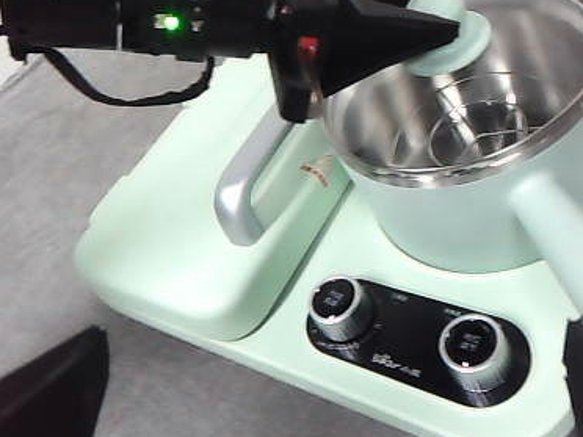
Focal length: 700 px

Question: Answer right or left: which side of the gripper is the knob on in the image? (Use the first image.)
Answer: right

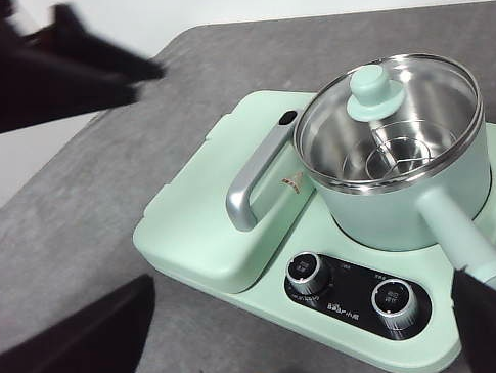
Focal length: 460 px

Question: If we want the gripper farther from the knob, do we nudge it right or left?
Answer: left

